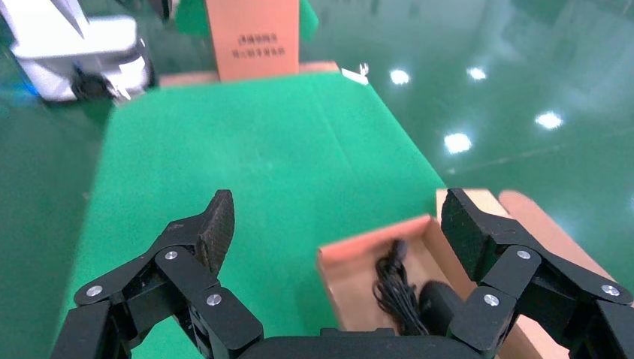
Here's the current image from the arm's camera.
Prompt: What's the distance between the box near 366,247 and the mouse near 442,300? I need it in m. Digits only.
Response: 0.115

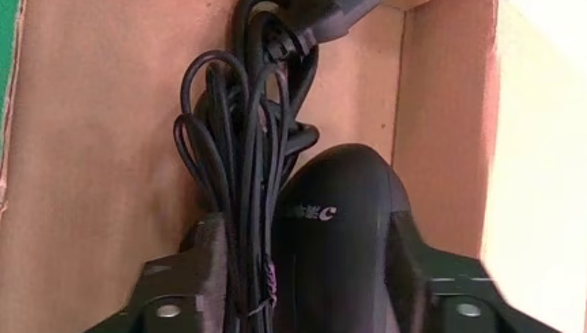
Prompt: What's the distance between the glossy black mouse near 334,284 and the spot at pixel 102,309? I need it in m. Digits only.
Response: 0.079

